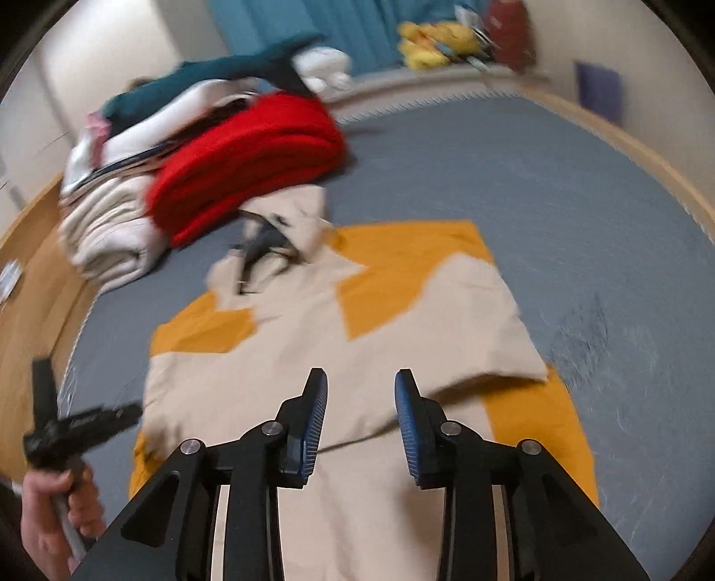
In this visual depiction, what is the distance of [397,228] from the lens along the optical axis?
408 millimetres

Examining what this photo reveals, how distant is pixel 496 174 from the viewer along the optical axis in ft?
1.49

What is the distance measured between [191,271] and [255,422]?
18.92 inches

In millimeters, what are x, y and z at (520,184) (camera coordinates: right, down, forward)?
(301, -219, 414)

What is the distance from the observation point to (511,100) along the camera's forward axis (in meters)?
0.73

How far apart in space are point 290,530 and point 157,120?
0.93m

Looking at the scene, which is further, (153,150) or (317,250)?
(153,150)

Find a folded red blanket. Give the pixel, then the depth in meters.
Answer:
(250,156), 0.524 meters

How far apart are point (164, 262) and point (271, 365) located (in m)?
0.67

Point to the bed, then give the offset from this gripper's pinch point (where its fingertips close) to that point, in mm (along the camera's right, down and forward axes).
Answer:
(558, 188), offset (369, -248, 251)

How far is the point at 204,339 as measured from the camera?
1.198 feet

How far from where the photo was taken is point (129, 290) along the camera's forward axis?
0.70m

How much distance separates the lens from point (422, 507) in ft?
0.61

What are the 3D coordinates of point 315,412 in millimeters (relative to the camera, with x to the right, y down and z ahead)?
(-15, 40, 93)

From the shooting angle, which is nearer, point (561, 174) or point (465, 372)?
point (465, 372)

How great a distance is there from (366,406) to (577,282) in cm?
30.4

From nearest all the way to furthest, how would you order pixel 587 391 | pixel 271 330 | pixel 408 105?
pixel 587 391
pixel 271 330
pixel 408 105

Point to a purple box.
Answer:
[599, 90]

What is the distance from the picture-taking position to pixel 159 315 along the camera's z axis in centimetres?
52.7

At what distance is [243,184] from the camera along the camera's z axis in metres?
0.59
